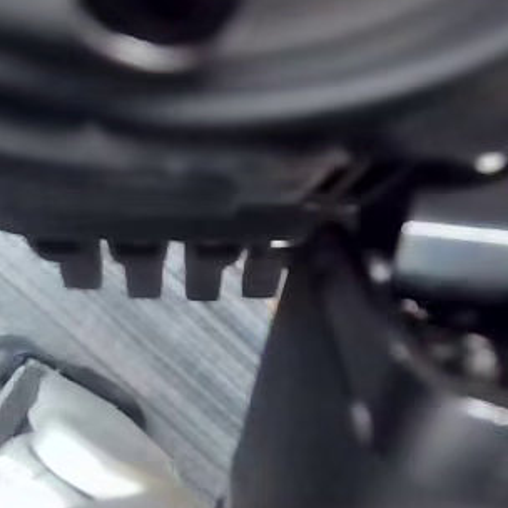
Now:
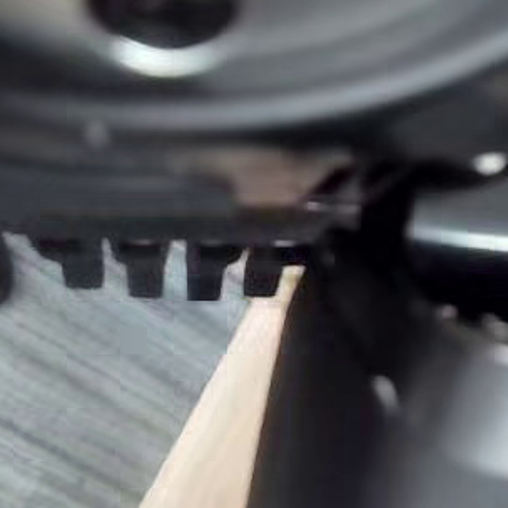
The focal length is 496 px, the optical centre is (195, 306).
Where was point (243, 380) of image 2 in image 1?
out of view
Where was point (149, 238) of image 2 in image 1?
on the gripper
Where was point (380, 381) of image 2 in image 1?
on the gripper
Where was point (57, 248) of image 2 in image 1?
on the gripper
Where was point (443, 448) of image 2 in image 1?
moved
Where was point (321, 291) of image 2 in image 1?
on the gripper
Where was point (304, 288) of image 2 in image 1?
on the gripper
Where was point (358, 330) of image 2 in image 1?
on the gripper
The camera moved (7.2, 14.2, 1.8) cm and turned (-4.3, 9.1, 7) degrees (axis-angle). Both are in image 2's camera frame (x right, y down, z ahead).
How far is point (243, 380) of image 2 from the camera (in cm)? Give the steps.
Match in image 1: out of view, so can't triangulate
Depth by eye ~ 59.6 cm
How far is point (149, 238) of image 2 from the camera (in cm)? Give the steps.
Match in image 1: it moves with the camera, so can't triangulate
Depth by eye ~ 7.4 cm
